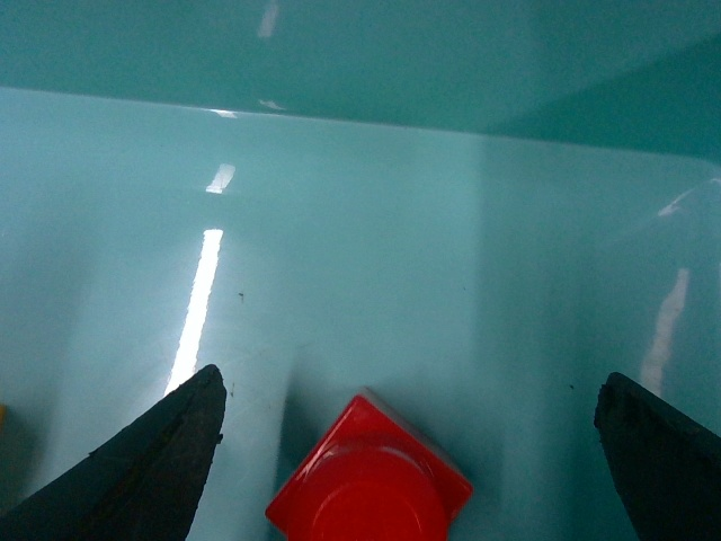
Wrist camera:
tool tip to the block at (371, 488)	31 millimeters.
